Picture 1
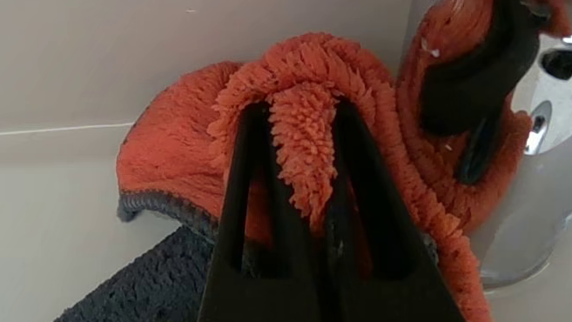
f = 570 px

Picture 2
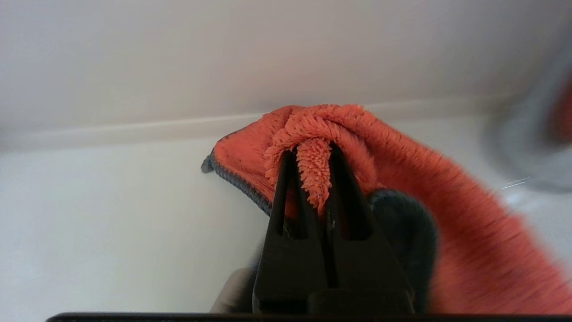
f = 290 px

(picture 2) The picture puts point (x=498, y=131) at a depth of 18.9 centimeters.
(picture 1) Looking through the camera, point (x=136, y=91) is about 22.7 centimeters away.
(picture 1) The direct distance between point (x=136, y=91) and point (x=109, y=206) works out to 4.8 centimeters.
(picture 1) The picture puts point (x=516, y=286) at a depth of 18.3 centimeters.
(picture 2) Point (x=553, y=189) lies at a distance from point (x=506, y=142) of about 3.6 centimeters.
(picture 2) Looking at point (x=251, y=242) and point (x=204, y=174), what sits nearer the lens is point (x=251, y=242).
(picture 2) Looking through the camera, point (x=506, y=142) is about 18.2 centimeters away.
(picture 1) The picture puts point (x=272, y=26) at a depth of 20.7 centimeters.
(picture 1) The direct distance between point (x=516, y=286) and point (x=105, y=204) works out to 14.5 centimeters.
